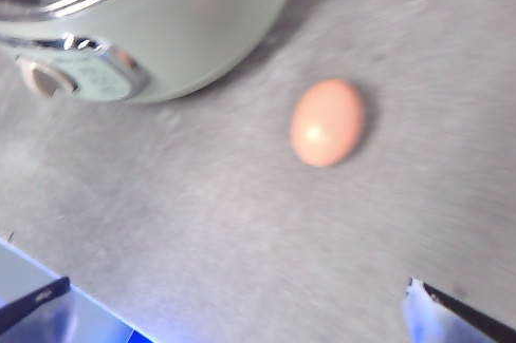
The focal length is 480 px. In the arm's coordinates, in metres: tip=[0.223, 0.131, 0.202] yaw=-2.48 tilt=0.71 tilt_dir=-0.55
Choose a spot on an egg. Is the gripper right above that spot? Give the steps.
Egg: at (329, 119)
Spot straight below the gripper: (324, 317)
Gap right in the image ≈ 0.014 m
Gap up in the image ≈ 0.120 m
Image right, in the arm's axes = (cos(yaw), sin(yaw)) = (cos(-2.48), sin(-2.48)) = (-0.789, -0.614)
Image up, in the arm's axes = (-sin(yaw), cos(yaw)) = (0.614, -0.789)
Move = gap right × image right + gap up × image up = 0.014 × (-0.789, -0.614) + 0.120 × (0.614, -0.789) = (0.063, -0.103) m
Goal = tip + move = (0.223, 0.131) + (0.063, -0.103) = (0.286, 0.028) m
Distance to move = √(0.063² + (-0.103)²) = 0.121 m
Lined up (within 0.02 m)? 0.121 ≥ 0.02, so no
